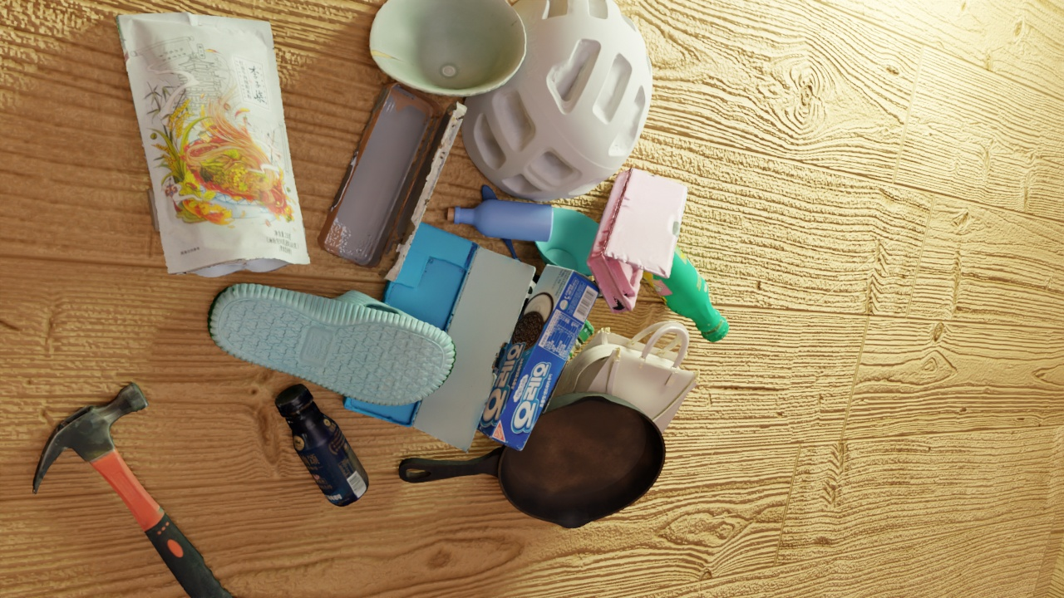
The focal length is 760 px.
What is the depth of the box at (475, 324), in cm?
93.7
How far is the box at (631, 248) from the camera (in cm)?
99.1
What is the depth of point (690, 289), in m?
1.115
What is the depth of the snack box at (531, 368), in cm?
93.6
